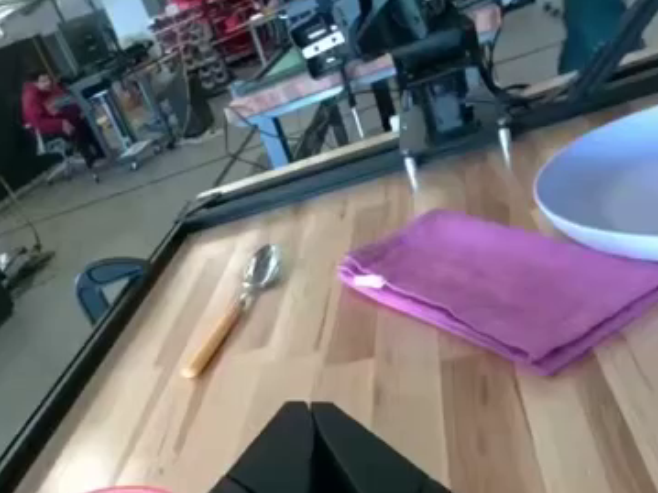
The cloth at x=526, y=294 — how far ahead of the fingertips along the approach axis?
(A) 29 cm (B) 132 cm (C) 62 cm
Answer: A
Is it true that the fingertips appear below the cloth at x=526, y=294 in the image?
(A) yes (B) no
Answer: A
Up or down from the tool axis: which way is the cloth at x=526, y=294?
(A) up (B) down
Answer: B
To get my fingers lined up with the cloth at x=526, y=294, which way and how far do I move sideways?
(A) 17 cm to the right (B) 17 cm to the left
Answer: A
